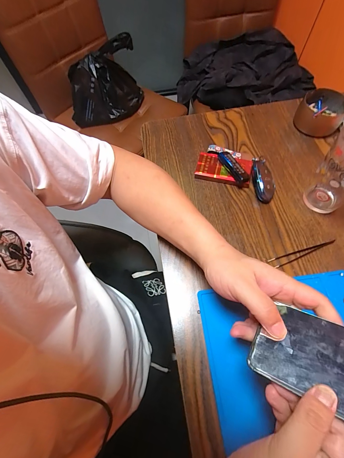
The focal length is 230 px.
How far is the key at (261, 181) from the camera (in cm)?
41.9
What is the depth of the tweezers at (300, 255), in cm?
36.5
